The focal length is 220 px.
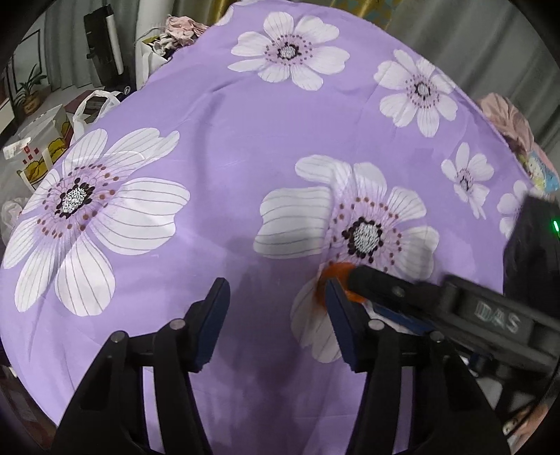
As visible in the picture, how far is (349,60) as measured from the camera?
355mm

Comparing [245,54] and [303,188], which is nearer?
[303,188]

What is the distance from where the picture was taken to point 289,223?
0.585 feet

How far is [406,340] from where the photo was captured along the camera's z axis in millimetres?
68

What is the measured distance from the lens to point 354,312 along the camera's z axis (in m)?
0.09

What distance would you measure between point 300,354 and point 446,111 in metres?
0.62

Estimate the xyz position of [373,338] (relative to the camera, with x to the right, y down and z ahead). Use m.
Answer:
(0.035, 0.042, 0.069)

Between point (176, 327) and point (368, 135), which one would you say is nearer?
point (176, 327)

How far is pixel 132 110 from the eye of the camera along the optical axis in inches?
8.73

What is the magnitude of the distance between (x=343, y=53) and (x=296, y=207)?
1.405 feet

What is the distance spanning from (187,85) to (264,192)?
256 mm

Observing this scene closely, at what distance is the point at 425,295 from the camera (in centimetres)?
8.4

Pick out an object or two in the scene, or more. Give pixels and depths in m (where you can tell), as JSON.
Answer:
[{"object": "mandarin", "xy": [331, 276]}, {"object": "purple cloth", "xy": [227, 140], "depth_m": 0.230}, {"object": "green light", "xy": [556, 225]}]

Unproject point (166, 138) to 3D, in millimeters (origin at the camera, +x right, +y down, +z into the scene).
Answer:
(-128, -101, 201)

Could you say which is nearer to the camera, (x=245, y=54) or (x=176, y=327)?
(x=176, y=327)

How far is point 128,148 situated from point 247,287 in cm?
20.0

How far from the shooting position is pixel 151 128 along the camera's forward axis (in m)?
0.21

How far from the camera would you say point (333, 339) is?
0.520 ft
